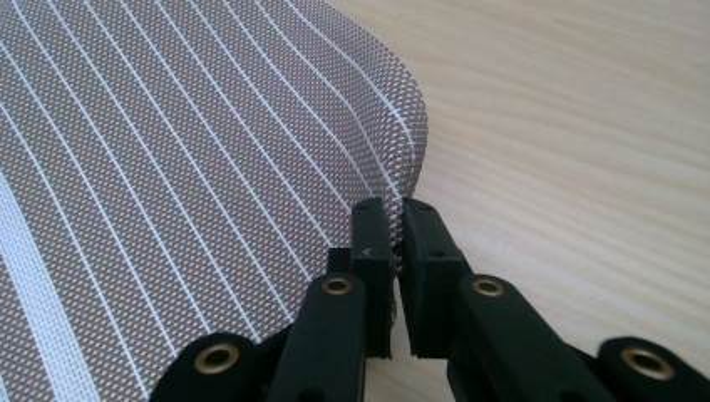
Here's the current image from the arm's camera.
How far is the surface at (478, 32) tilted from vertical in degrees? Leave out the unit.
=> 90
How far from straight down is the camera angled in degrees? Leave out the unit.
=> 26
